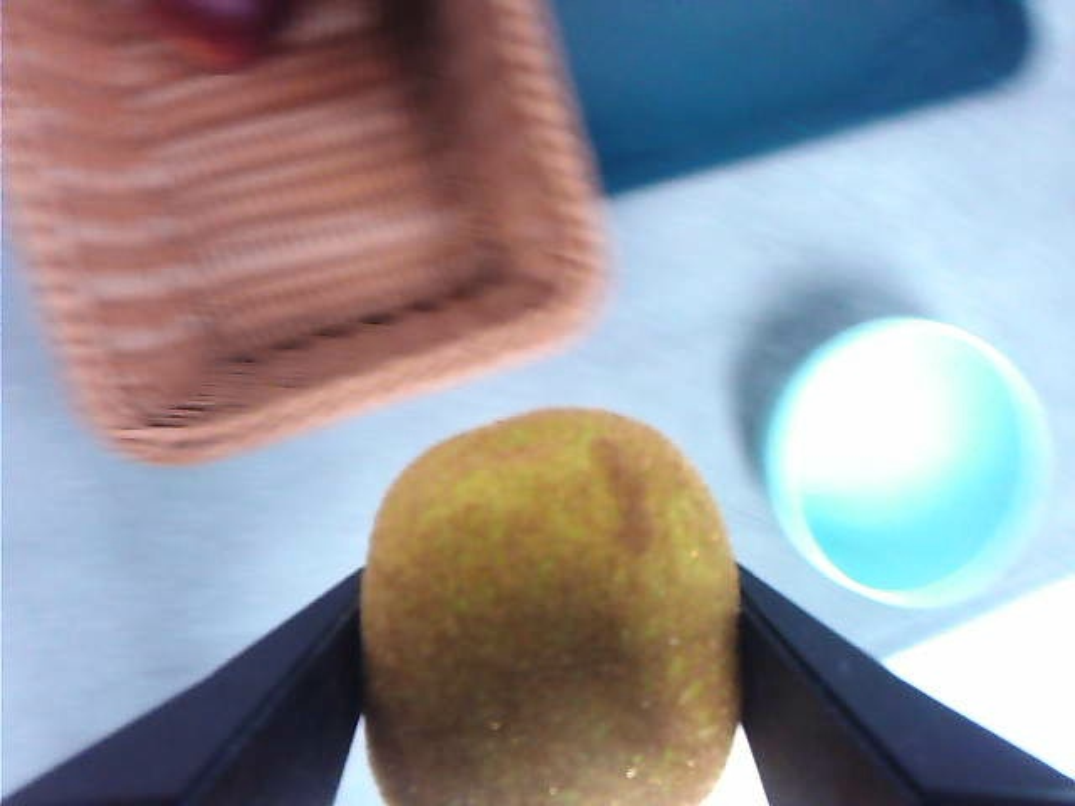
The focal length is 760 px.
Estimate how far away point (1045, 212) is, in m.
0.401
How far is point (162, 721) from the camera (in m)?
0.079
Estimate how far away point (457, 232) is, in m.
0.340
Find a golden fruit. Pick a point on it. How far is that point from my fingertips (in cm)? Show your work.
Where the fingertips would meet: at (556, 587), depth ≈ 12.3 cm
Golden fruit: at (553, 613), depth ≈ 9.0 cm
Ahead = object depth - fingertip depth = 9.0 - 12.3 = -3.3 cm
Right of the fingertips ≈ -0.1 cm
Down from the fingertips ≈ -0.5 cm
Straight-line distance = √(ahead² + right² + down²) = √((-3.3)² + (-0.1)² + (-0.5)²) = 3.3 cm
